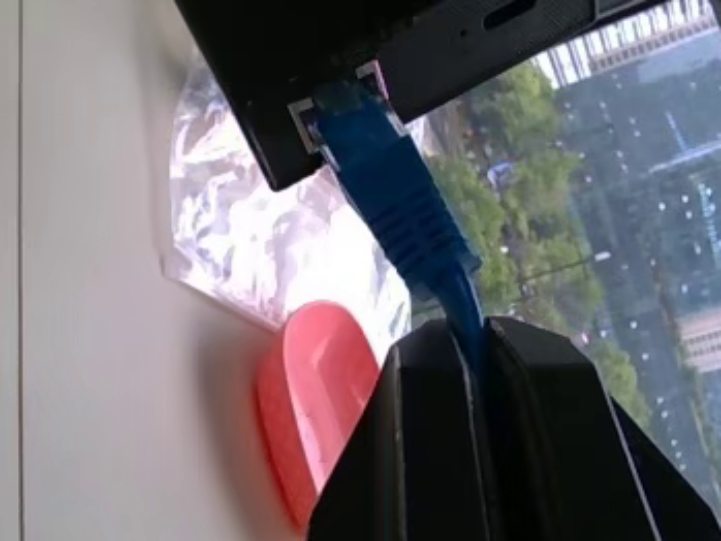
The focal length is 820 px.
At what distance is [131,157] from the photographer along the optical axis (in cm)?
43.7

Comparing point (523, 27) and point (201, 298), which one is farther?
point (201, 298)

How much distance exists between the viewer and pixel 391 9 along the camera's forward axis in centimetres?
11.8

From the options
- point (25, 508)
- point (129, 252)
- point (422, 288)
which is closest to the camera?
point (422, 288)

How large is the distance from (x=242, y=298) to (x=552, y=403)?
43.3cm

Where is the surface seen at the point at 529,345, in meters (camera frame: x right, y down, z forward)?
(0.018, 0.008, 0.085)

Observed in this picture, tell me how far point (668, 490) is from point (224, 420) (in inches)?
15.45

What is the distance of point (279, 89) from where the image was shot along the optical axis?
0.386ft

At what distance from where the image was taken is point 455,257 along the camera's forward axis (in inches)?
3.81

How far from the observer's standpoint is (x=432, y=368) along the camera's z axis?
0.081m

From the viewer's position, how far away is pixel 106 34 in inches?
17.83

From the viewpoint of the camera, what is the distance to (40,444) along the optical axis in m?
0.303

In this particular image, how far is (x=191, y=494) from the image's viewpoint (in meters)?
0.389

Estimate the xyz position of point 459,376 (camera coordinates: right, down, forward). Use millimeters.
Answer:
(10, 10, 79)

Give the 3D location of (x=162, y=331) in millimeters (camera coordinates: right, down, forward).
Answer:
(-102, 31, 416)

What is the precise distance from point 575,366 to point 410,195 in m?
0.030

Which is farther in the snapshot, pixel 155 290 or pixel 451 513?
pixel 155 290

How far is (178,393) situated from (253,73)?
316 mm

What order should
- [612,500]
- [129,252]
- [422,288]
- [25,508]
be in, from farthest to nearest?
[129,252] > [25,508] > [422,288] > [612,500]

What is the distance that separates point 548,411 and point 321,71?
2.56 inches

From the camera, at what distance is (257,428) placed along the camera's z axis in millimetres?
472

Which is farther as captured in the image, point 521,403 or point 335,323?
point 335,323

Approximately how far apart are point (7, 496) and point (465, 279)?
0.240 metres
